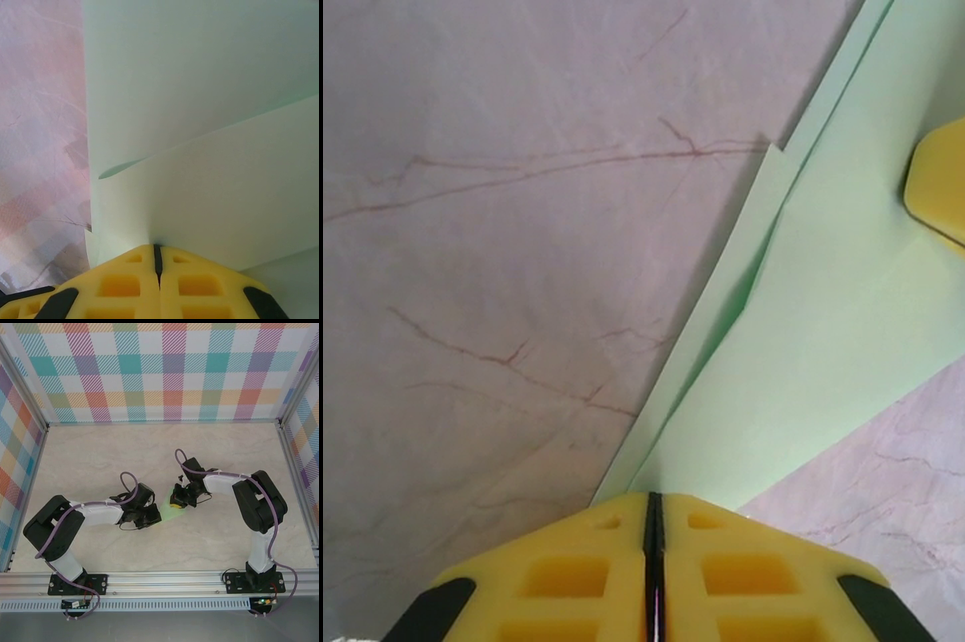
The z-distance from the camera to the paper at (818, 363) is 11 cm.
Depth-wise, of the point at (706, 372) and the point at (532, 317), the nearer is the point at (532, 317).
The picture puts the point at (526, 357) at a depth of 7 cm.
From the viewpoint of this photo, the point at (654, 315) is 8 cm away.
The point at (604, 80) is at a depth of 7 cm.
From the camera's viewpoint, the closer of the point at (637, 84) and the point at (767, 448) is the point at (637, 84).
